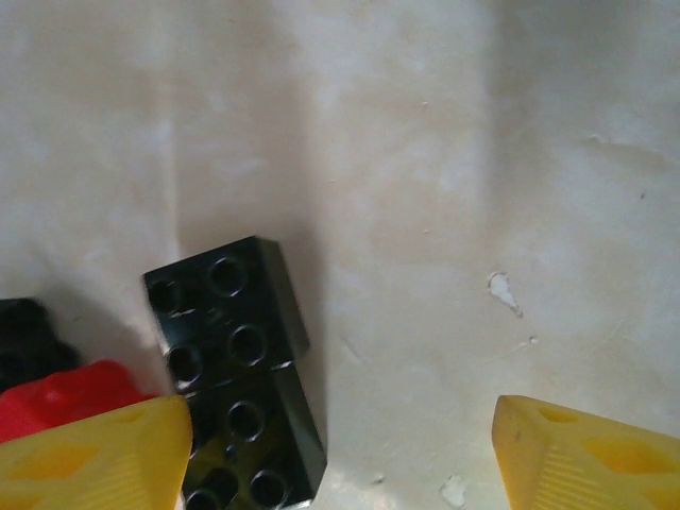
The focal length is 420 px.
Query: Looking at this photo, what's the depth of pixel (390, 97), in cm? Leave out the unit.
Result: 11
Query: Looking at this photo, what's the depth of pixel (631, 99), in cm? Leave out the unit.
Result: 11
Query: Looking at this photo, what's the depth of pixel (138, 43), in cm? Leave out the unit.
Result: 13
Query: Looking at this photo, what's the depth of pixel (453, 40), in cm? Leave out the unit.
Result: 11
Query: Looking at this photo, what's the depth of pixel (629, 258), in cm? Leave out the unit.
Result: 10
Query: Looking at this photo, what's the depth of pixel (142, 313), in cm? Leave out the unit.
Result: 12
